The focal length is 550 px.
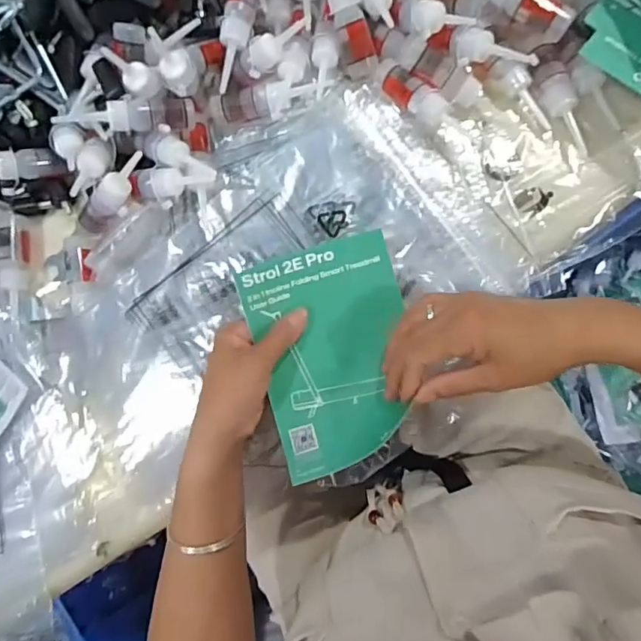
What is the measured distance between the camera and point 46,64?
48.2 cm

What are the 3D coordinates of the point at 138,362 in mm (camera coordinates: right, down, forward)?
(-164, 38, 494)

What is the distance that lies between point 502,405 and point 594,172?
238mm

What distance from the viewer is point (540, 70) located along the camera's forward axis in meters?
0.454

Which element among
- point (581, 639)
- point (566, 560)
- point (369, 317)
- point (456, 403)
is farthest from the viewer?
point (456, 403)

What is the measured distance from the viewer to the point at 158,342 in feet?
1.619

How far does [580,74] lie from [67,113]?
0.437m

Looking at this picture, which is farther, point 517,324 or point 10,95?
point 10,95

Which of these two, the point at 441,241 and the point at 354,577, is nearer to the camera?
the point at 354,577

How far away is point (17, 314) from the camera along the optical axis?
19.91 inches

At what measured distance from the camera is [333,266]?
1.421ft

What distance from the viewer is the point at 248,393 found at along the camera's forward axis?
41.7cm

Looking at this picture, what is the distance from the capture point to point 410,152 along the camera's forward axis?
0.464 metres

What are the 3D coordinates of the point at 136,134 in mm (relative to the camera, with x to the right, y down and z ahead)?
(-158, -160, 472)

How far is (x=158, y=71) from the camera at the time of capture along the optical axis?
0.450 meters

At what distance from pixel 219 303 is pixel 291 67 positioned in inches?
8.39

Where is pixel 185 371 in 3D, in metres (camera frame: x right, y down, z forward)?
(-0.120, 0.045, 0.488)

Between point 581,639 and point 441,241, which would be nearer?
point 581,639

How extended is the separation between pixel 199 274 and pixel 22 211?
0.186 m

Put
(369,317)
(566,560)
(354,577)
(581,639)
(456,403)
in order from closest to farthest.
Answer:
(581,639) < (566,560) < (354,577) < (369,317) < (456,403)

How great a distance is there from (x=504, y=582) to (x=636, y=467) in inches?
25.97

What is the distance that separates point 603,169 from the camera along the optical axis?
45.9 centimetres

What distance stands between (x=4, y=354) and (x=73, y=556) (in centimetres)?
19.2
